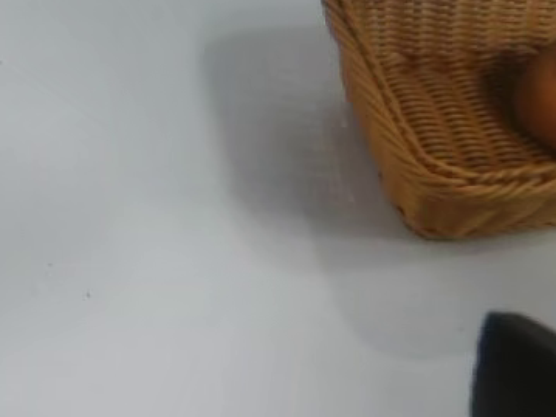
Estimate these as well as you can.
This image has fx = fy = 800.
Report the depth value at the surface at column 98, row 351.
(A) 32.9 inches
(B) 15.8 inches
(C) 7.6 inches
B
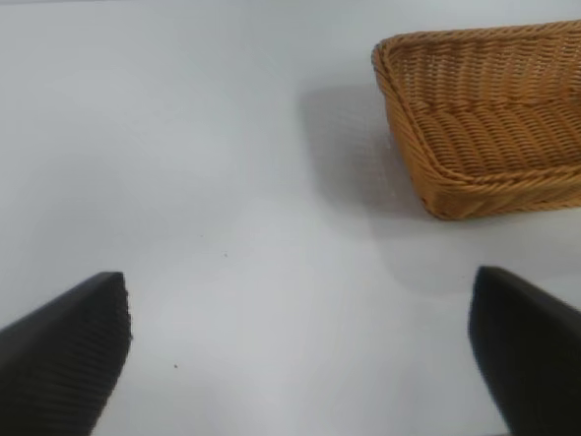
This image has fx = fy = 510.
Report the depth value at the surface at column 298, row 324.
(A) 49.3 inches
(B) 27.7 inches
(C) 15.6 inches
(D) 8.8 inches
C
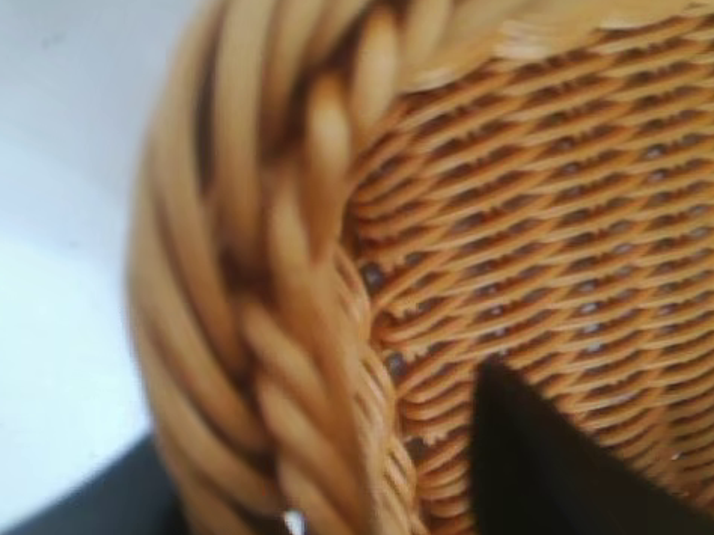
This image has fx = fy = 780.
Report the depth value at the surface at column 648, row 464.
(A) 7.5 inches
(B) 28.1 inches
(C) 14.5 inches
A
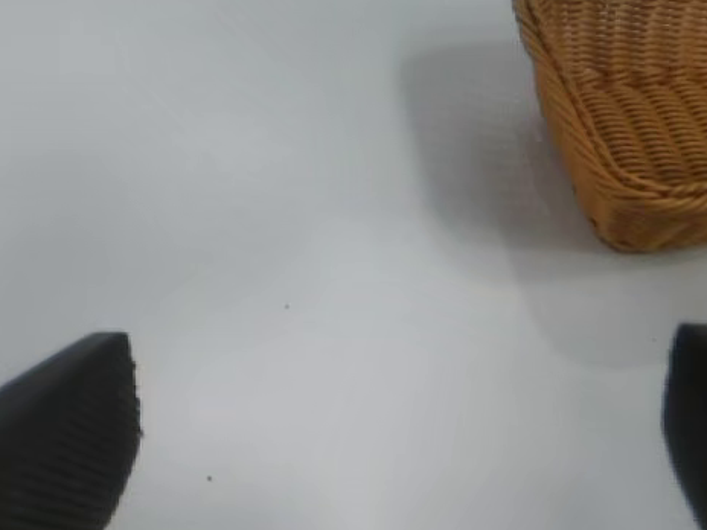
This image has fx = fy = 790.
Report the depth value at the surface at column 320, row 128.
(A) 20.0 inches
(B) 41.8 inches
A
